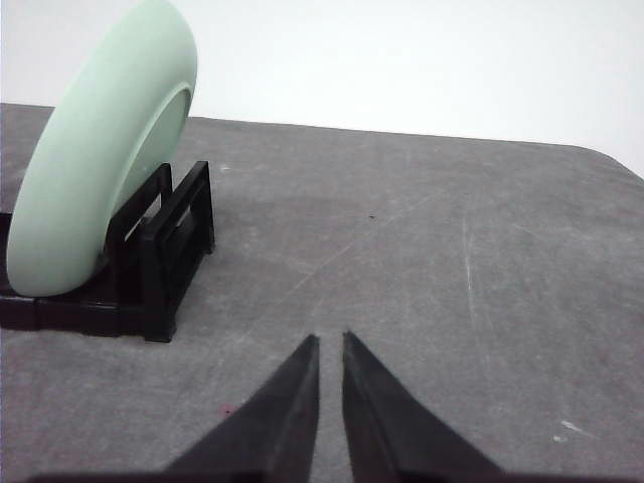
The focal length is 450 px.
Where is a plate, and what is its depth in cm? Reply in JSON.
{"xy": [115, 126], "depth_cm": 21.9}
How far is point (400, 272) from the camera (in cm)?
38.0
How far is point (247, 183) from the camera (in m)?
0.509
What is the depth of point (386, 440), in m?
0.074
